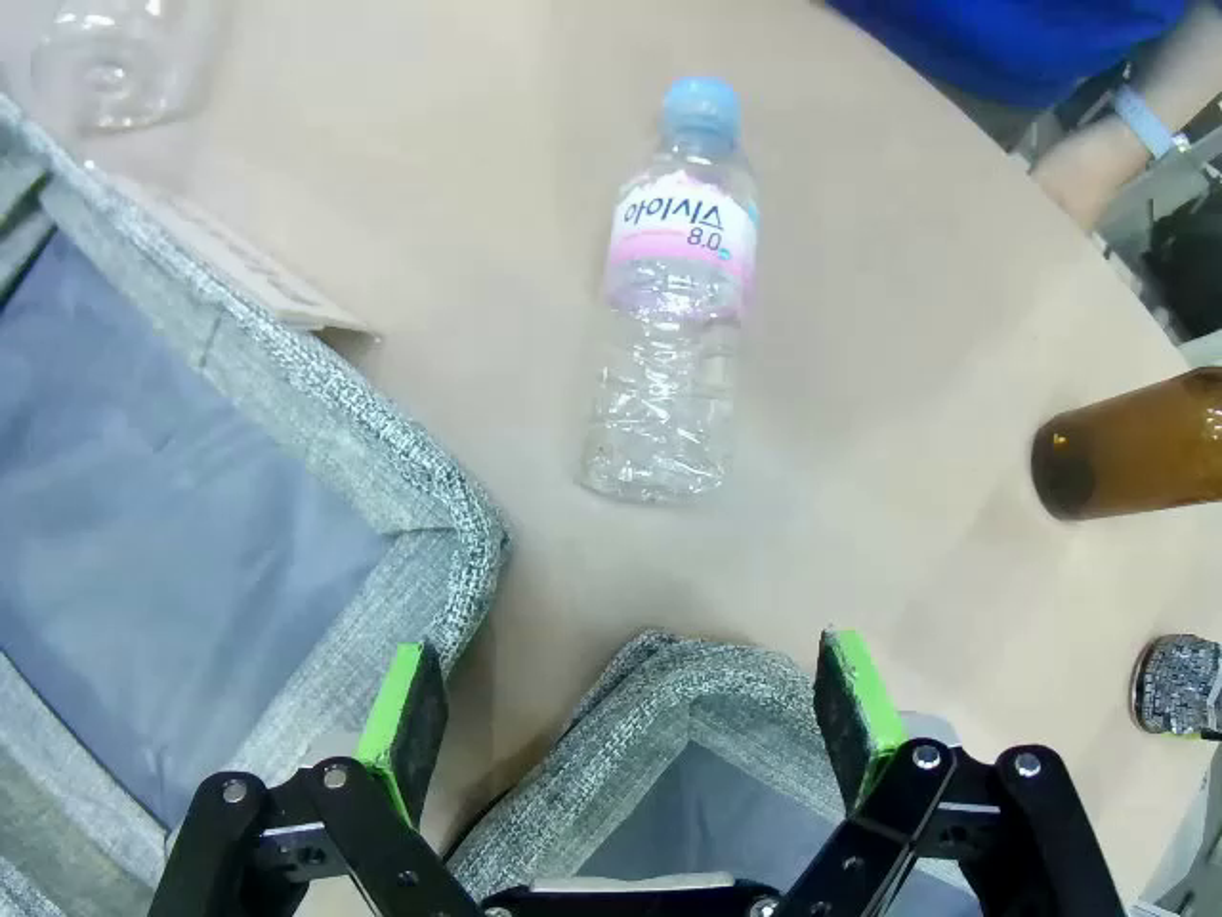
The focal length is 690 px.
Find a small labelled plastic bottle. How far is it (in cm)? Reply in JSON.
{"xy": [674, 289], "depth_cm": 22.8}
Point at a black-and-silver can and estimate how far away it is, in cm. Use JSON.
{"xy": [1180, 684], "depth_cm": 26.5}
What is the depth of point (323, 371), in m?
0.16
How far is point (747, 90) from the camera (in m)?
0.30
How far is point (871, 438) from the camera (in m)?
0.28
